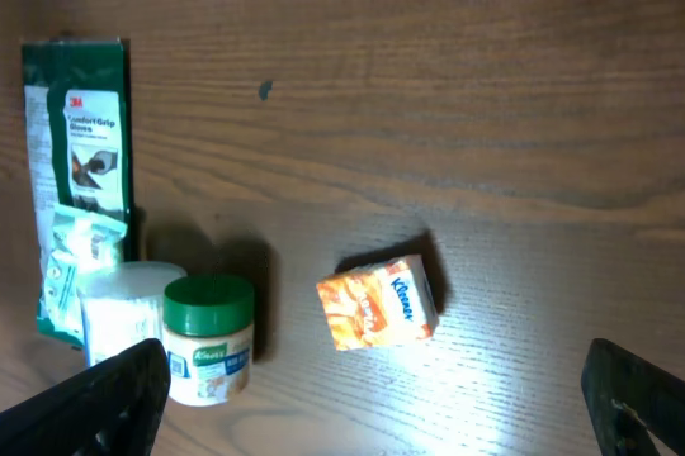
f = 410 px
<question>Find: distance between gripper tips and the green-lidded jar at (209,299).</question>
<answer>~9.2 inches</answer>
<question>What forward distance along the gripper's pointing direction separates the fingertips from the orange packet?</question>
<answer>~6.0 inches</answer>
<question>What lateral offset do the fingertips have to make up to be aligned with the orange packet?</question>
<answer>Right 0.1 inches</answer>
